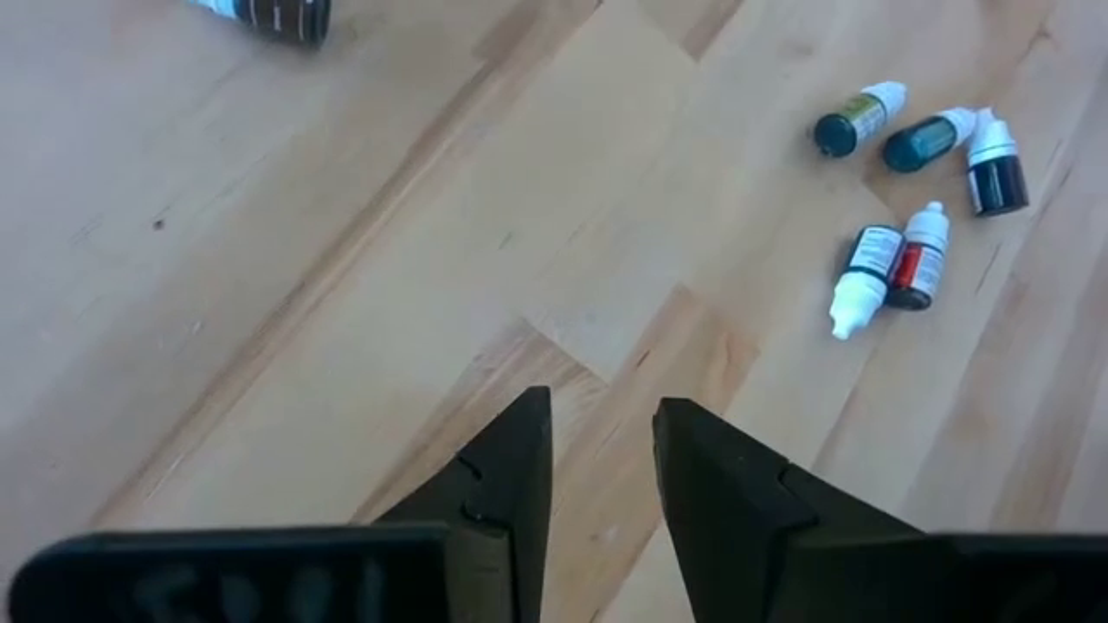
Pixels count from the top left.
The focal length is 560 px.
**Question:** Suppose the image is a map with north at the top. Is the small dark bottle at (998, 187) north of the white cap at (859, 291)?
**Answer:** yes

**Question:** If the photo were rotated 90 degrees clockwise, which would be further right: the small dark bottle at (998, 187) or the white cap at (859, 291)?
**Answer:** the small dark bottle

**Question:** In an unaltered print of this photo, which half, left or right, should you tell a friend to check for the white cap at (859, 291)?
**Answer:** right

